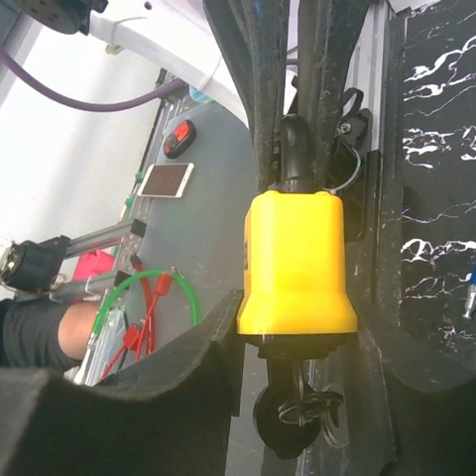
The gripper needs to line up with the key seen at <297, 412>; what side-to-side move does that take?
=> 0.6 cm to the right
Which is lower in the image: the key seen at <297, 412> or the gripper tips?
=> the key seen at <297, 412>
